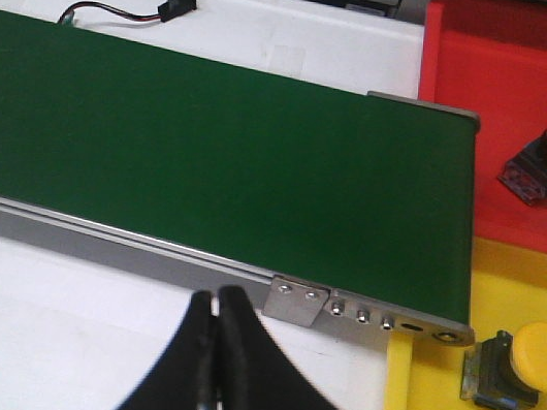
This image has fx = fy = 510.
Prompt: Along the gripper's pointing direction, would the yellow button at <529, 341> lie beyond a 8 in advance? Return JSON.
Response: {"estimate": false}

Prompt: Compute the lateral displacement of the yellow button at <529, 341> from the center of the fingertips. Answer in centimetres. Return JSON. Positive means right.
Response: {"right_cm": 16.2}

